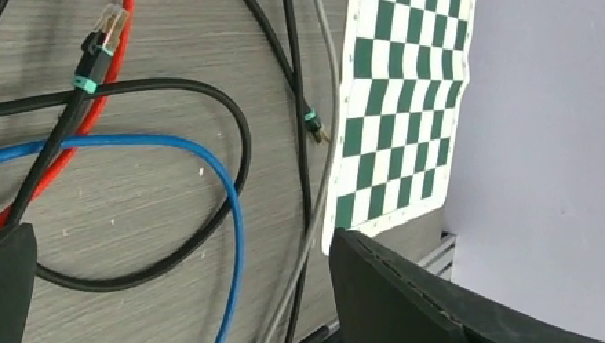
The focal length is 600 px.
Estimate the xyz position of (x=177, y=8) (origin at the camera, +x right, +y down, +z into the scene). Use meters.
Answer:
(-0.077, -0.099, 0.354)

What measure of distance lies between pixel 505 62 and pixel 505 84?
2.9cm

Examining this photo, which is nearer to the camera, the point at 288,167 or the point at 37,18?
the point at 37,18

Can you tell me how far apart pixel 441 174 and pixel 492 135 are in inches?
3.97

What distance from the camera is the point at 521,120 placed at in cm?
84.5

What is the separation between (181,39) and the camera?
362 mm

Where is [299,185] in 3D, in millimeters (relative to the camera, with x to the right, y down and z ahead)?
(-5, 12, 519)

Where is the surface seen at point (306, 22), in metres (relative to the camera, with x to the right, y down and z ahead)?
(0.001, -0.119, 0.481)

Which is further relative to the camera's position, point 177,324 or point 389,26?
point 389,26

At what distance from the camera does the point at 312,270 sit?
1.863 ft

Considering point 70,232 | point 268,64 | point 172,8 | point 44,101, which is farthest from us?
point 268,64

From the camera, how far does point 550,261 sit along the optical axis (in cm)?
86.8

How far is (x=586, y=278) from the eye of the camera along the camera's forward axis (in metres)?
0.849

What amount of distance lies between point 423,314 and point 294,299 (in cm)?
45.9

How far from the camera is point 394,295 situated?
108 millimetres

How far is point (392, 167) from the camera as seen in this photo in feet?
2.226

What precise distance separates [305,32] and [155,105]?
17.2 centimetres

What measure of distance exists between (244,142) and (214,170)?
3.1 centimetres

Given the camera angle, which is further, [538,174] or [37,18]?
[538,174]

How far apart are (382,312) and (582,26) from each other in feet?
2.528

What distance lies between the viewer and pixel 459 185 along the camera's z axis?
2.966ft

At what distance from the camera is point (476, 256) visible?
3.009ft

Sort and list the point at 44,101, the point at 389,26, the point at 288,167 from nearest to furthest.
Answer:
the point at 44,101 < the point at 288,167 < the point at 389,26
